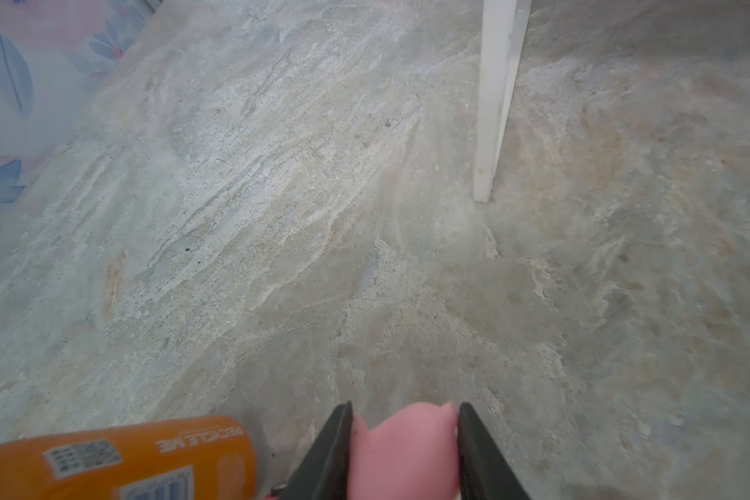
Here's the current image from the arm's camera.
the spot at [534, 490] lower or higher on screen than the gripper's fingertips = lower
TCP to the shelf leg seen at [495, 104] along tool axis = 9.2 centimeters
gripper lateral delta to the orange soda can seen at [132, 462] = 10.4 centimeters left
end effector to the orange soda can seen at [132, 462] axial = 0.5 centimeters
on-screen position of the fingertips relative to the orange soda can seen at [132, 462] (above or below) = above
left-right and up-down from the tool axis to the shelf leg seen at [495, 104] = 4.7 centimeters right / 8.6 centimeters up
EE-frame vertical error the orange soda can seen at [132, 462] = 2.9 centimeters down
